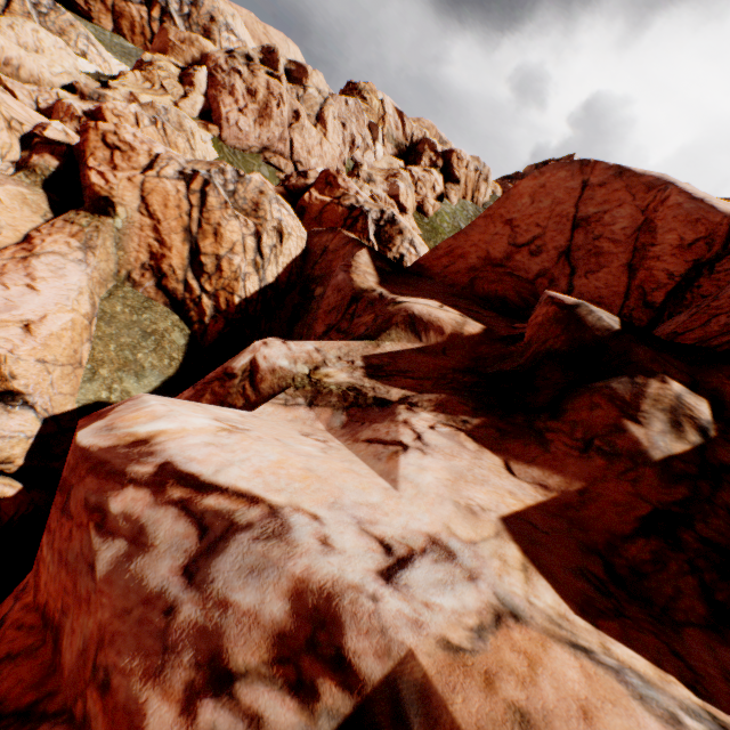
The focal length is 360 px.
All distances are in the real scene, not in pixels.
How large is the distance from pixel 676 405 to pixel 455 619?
24.8ft

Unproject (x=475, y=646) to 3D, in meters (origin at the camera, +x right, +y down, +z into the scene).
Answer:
(0.98, 2.50, 3.24)

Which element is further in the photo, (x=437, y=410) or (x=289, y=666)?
(x=437, y=410)

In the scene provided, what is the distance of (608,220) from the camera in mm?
19391

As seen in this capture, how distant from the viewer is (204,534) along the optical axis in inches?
153

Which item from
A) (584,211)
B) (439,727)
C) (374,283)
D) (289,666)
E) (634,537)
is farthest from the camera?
(584,211)

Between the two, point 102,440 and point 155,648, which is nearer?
point 155,648

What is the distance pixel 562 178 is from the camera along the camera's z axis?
21.9 m

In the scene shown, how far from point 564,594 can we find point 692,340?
34.0 feet

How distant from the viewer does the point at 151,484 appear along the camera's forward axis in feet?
14.3

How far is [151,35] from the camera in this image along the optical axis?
65.6 meters

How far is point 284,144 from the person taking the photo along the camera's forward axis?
104 feet

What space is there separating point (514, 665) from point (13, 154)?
25.9m

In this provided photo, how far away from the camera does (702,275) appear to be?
1480cm

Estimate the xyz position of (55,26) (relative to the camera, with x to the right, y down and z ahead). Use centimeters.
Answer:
(-2948, -3220, 3475)

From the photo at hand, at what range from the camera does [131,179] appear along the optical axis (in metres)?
17.6

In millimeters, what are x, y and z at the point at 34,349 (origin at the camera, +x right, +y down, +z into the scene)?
(-10651, -497, 11773)

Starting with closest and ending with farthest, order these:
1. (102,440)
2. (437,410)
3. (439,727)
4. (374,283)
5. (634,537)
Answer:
(439,727)
(102,440)
(634,537)
(437,410)
(374,283)

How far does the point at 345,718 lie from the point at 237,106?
1426 inches

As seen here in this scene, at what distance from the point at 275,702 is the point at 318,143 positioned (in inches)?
1567

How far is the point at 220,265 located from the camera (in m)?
18.9

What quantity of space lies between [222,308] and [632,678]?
1936cm

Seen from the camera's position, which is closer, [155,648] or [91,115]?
[155,648]
